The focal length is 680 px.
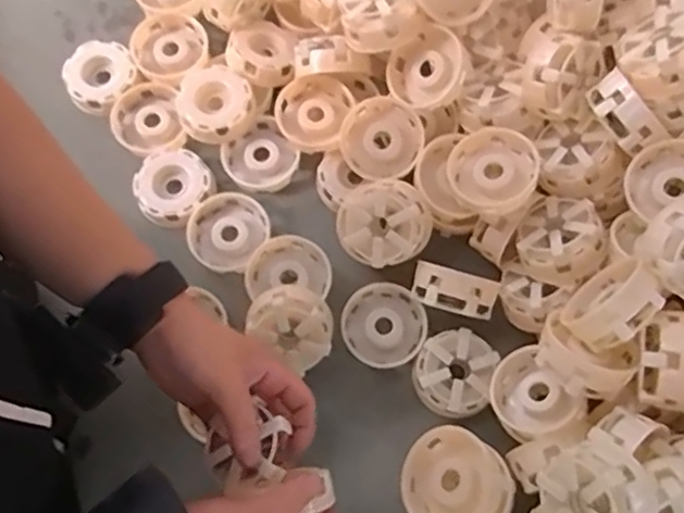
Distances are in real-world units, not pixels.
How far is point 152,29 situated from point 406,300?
0.344m

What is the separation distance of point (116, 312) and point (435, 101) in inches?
11.99

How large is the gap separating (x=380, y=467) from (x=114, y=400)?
223 millimetres

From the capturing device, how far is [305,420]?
1.495 feet

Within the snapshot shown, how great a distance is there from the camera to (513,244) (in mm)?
544

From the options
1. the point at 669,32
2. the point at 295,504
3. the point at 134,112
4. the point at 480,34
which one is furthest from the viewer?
the point at 134,112

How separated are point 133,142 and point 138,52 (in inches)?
3.33

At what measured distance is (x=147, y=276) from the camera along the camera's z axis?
424 mm

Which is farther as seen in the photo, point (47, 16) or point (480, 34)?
point (47, 16)

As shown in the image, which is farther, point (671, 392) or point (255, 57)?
point (255, 57)

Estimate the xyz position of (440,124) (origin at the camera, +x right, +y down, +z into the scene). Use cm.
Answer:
(8.8, -11.7, 60.5)

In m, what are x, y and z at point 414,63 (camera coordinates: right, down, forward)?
(0.061, -0.161, 0.570)

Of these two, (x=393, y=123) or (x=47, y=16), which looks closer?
(x=393, y=123)

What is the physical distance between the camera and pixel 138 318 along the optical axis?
0.427m

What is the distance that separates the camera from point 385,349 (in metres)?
0.551

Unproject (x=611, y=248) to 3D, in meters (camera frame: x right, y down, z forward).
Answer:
(0.202, -0.006, 0.506)

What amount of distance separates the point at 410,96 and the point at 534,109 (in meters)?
0.104

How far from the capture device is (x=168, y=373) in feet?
1.416

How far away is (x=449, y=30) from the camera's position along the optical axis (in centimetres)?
54.2

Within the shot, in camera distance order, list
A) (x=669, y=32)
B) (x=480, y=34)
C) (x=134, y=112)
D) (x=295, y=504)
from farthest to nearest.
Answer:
(x=134, y=112) → (x=480, y=34) → (x=669, y=32) → (x=295, y=504)

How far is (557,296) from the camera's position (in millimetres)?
521

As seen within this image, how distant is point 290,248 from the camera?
57.6 centimetres

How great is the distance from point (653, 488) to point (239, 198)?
38.3 cm
